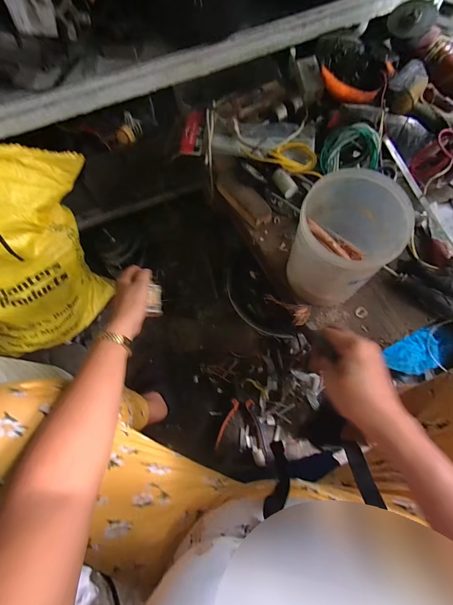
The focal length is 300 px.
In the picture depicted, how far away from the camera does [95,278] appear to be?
2.818 feet

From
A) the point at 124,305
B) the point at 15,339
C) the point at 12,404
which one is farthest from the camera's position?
the point at 15,339

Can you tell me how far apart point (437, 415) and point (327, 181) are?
14.12 inches

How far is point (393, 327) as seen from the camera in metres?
0.490

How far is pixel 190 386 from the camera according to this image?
78.9 cm

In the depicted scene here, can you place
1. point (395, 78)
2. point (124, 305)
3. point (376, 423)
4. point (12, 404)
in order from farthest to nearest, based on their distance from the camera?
1. point (395, 78)
2. point (124, 305)
3. point (12, 404)
4. point (376, 423)

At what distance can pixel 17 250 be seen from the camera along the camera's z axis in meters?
0.576

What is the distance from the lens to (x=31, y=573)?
20.4cm

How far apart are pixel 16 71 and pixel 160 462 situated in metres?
0.709

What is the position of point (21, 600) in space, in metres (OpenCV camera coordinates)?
(-0.130, 0.189, 0.188)

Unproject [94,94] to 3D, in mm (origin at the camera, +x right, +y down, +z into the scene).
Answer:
(-272, -427, 608)

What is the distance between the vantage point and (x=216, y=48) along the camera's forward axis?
0.620 meters

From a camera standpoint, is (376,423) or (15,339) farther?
(15,339)

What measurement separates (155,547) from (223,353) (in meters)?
0.481

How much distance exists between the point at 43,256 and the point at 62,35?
1.405 ft

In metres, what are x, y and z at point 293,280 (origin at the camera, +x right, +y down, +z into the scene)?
(0.113, -0.037, 0.498)

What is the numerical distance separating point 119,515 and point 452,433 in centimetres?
44.0

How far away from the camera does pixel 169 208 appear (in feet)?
2.977

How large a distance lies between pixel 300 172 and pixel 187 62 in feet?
1.148

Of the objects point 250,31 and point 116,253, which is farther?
point 116,253

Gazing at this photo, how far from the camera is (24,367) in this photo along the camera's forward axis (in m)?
0.632

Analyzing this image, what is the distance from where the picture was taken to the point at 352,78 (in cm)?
60.0

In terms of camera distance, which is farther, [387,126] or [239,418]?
[239,418]
